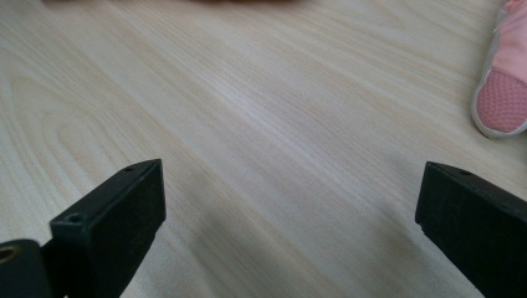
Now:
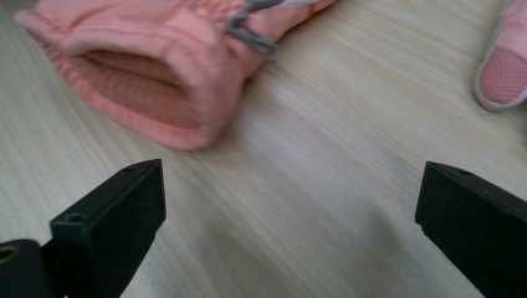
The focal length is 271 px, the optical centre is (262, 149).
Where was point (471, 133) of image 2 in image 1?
[471, 164]
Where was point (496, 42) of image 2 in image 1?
[493, 63]
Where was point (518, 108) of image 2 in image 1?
[521, 135]
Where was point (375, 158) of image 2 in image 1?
[366, 198]
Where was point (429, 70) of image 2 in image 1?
[421, 93]
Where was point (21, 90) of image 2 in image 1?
out of view
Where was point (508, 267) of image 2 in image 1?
on the gripper
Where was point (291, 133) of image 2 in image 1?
[272, 172]
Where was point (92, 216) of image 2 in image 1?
on the gripper
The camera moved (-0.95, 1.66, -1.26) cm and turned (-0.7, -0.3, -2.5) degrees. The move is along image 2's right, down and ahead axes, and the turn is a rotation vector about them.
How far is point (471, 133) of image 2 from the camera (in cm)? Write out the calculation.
Match in image 1: (471, 164)
Lens distortion: small
Without the rotation = (471, 164) rotated by (0.7, 0.3, 2.5) degrees = (472, 170)
Parallax in y = 170 − 133 = 37 px
Pixels from centre = 170 − 149 = 21 px
Depth = (focal length × move down − pixels from centre × move ahead) ÷ parallax = (271 × 1.66 − 21 × (-1.26)) ÷ 37 = (449.86 − (-26.46)) ÷ 37 = 476.32 ÷ 37 = 12.9 cm
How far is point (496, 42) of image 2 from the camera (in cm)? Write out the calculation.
Match in image 1: (493, 63)
Lens distortion: small
Without the rotation = (493, 63) rotated by (0.7, 0.3, 2.5) degrees = (500, 69)
Parallax in y = 69 − 42 = 27 px
Pixels from centre = 69 − 149 = -80 px
Depth = (focal length × move down − pixels from centre × move ahead) ÷ parallax = (271 × 1.66 − (-80) × (-1.26)) ÷ 27 = (449.86 − 100.8) ÷ 27 = 349.06 ÷ 27 = 12.9 cm
